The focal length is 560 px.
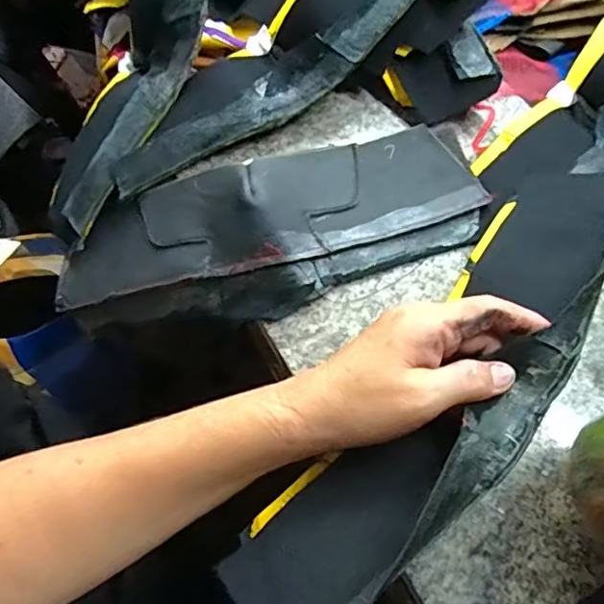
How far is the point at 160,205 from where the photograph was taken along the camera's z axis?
40.0 cm

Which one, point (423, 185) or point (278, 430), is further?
point (423, 185)

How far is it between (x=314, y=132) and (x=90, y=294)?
0.673 ft

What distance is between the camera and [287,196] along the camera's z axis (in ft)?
1.231

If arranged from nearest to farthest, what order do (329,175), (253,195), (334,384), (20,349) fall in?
(334,384)
(253,195)
(329,175)
(20,349)

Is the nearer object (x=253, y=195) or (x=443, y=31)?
(x=253, y=195)

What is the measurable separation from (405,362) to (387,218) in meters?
0.145

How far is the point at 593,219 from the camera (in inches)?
13.27

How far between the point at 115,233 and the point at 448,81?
10.75 inches

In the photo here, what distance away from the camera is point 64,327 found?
45.5 centimetres

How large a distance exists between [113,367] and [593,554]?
1.361ft

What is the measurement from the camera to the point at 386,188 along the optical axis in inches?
15.67

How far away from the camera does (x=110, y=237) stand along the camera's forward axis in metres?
0.408

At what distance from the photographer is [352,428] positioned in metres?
0.276

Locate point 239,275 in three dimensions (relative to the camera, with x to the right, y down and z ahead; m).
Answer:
(-0.041, -0.017, 0.363)

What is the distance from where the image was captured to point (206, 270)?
0.367 metres

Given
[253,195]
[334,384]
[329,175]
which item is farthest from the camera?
[329,175]

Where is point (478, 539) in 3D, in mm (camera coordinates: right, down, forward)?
(96, 129, 302)

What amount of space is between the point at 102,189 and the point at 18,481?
21.4 centimetres

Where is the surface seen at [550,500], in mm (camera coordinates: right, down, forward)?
(139, 111, 311)

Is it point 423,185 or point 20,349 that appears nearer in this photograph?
point 423,185

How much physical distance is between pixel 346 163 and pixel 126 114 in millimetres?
169

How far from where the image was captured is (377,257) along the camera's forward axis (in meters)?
0.377
